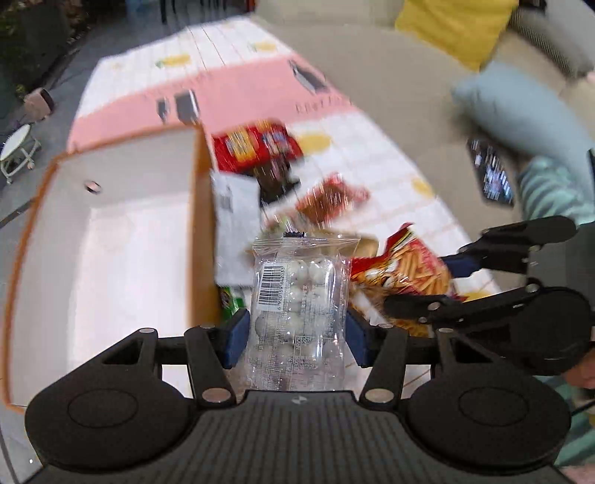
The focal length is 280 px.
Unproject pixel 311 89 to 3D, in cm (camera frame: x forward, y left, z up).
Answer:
(48.5, -2.4, 31.4)

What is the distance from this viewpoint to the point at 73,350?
0.773 feet

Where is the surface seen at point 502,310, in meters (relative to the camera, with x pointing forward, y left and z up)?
(0.120, -0.112, -0.034)

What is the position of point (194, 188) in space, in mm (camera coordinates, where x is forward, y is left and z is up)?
(215, 86, 50)

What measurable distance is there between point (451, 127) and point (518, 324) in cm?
52.0

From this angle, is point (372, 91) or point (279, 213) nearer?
point (279, 213)

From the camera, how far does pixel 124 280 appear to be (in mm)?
287

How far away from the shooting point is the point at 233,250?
283 mm

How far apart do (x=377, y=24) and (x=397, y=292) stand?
3.878 ft

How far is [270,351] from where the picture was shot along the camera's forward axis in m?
0.137

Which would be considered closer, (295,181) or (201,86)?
(295,181)

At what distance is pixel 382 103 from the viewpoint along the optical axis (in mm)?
498

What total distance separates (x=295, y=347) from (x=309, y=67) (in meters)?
0.613

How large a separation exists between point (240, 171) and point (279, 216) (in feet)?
0.276

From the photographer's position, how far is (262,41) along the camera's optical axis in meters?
0.623

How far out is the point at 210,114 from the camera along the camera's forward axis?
1.432ft

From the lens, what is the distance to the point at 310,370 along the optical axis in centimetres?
13.2

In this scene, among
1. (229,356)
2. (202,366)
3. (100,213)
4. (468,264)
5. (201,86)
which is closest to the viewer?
(202,366)

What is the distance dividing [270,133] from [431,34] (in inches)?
34.08

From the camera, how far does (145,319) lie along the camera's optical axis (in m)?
0.269

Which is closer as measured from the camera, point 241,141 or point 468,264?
point 468,264

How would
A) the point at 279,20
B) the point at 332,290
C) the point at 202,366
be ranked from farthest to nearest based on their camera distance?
the point at 279,20, the point at 332,290, the point at 202,366

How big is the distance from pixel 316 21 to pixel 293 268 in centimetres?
103.0
